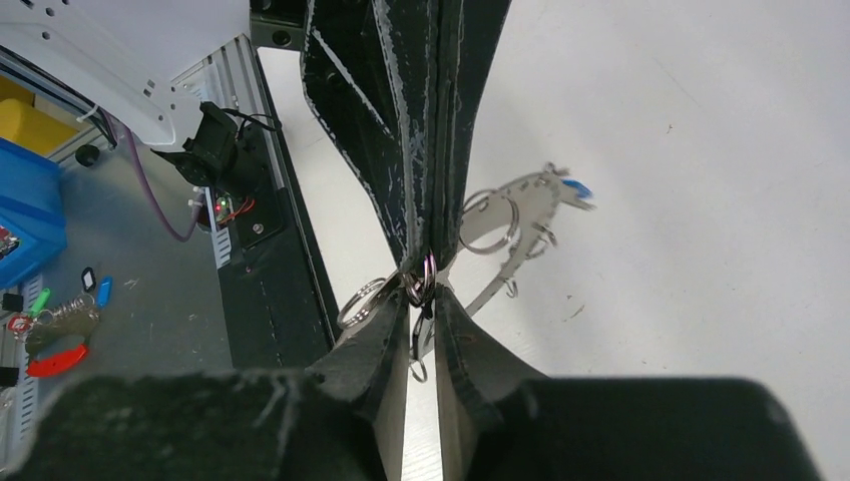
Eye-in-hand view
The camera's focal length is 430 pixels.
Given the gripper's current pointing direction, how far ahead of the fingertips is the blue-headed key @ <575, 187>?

About 25.6 centimetres.

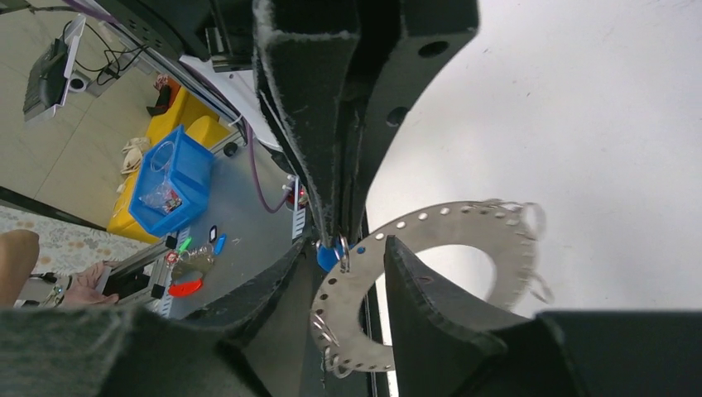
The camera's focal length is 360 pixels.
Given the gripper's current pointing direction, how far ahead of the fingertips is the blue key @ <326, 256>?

About 1.1 centimetres.

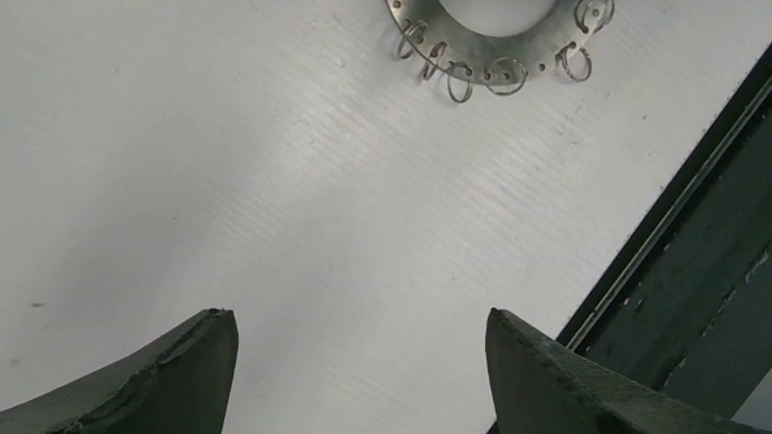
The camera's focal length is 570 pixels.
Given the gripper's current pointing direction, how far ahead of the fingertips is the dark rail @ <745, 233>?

About 17.1 centimetres.

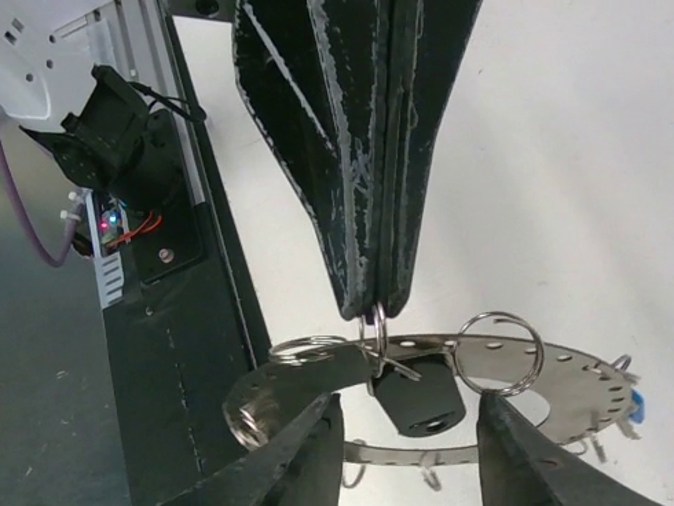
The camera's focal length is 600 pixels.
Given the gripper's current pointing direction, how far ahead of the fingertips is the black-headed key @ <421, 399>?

About 0.7 centimetres.

